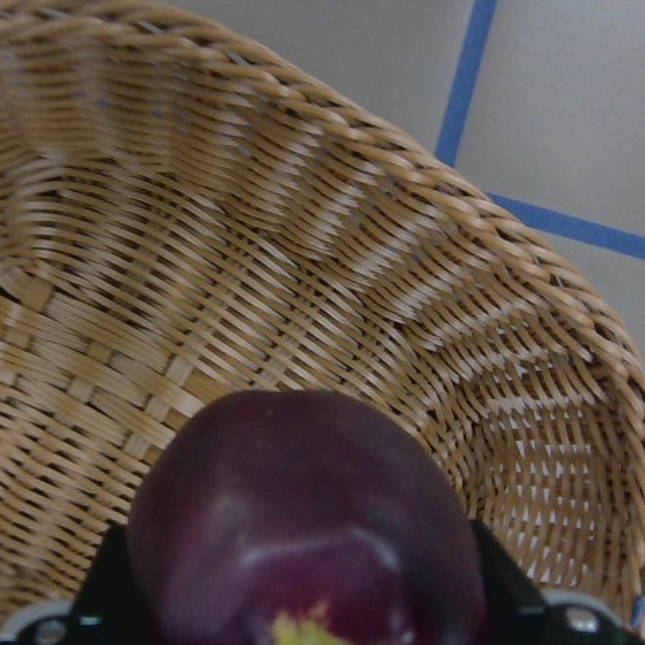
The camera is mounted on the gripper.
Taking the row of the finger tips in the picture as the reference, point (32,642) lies below it.
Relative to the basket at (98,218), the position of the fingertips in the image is lower.
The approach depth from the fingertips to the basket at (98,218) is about 9.1 centimetres.
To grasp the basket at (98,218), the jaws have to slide left.
